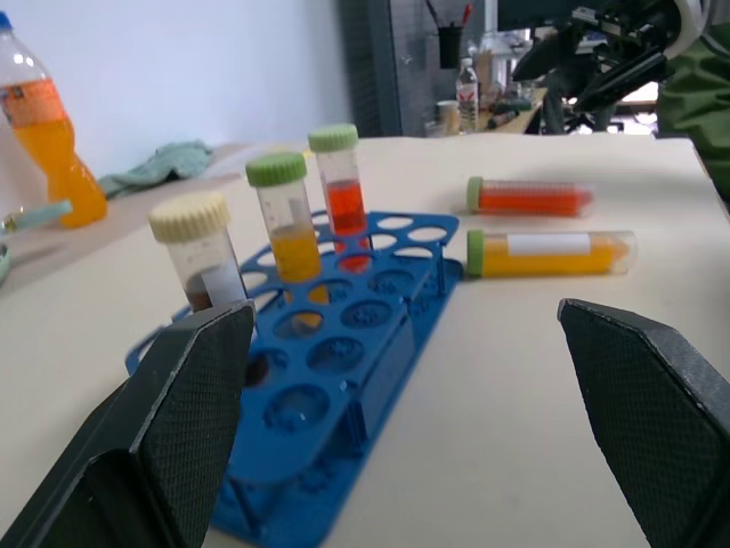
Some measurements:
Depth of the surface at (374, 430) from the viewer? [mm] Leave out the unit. 215
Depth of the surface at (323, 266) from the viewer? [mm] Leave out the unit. 288
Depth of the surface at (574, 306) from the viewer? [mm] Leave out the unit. 96
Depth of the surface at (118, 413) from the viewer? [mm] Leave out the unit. 59
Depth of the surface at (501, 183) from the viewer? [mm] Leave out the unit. 433
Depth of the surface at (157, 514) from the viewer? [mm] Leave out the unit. 60
